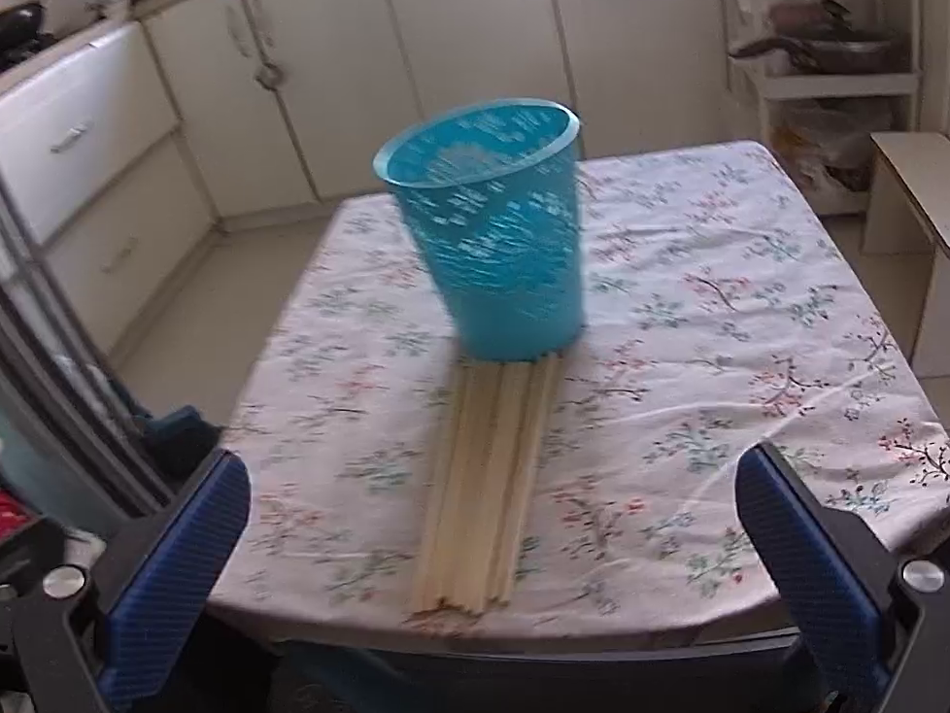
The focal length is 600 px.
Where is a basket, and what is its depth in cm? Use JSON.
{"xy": [480, 183], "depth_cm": 33.8}
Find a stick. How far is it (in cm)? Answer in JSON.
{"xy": [533, 424], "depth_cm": 38.1}
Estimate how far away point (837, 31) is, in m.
0.950
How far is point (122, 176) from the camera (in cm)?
129.6
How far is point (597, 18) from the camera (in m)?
1.193
